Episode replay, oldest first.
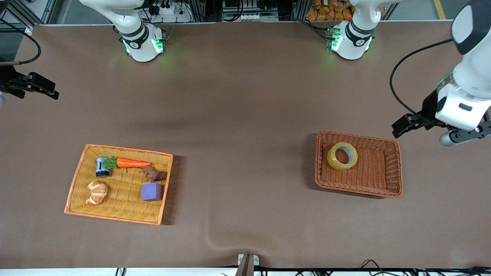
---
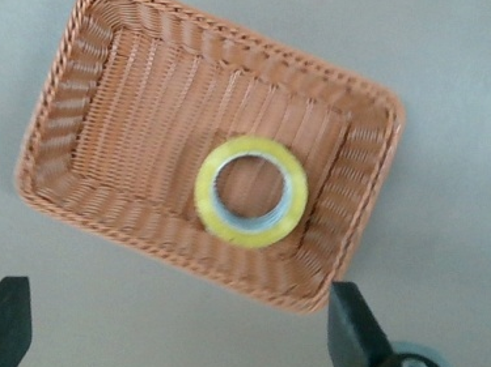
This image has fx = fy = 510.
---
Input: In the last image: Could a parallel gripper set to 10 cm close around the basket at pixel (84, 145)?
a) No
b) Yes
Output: a)
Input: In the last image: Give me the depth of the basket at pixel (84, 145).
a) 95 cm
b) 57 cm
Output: b)
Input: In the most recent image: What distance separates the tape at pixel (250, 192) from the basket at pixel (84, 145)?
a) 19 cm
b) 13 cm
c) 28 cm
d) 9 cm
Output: a)
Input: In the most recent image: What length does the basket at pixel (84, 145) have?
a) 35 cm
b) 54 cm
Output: a)
